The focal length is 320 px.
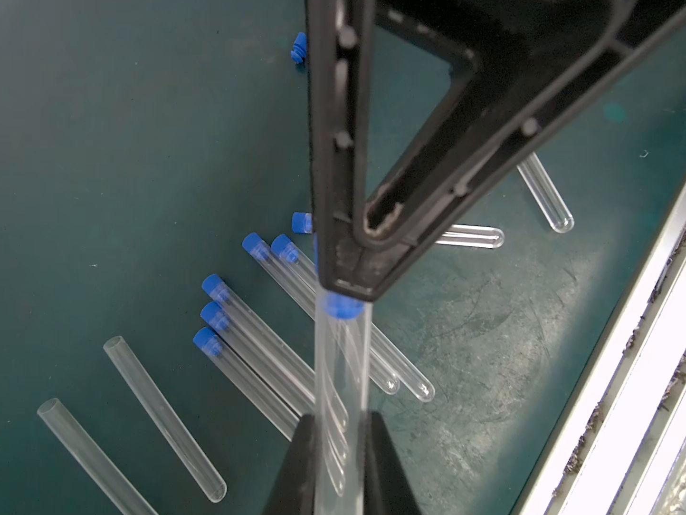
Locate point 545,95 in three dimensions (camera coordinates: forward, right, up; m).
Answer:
(0.055, 0.035, 0.026)

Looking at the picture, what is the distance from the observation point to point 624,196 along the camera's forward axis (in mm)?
225

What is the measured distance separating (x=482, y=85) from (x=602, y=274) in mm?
221

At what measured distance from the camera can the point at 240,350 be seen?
0.25 metres

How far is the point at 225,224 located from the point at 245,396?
13.1 centimetres

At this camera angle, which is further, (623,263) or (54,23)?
(54,23)

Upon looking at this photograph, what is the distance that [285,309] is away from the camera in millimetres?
249

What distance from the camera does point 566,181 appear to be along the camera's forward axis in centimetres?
23.2

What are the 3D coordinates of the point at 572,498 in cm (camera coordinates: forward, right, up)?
(20.0, 14.3, -14.0)

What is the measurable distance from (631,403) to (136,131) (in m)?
0.44

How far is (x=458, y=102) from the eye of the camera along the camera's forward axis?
0.06m

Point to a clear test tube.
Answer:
(339, 365)

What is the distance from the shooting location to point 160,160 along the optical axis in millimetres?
291

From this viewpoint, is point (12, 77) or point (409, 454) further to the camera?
point (12, 77)

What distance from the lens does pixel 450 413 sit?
21.9cm

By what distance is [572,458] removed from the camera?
205 mm

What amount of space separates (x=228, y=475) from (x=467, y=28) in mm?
281

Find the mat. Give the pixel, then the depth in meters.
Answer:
[36, 178], 0.311 meters

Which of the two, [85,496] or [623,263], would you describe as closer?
[623,263]
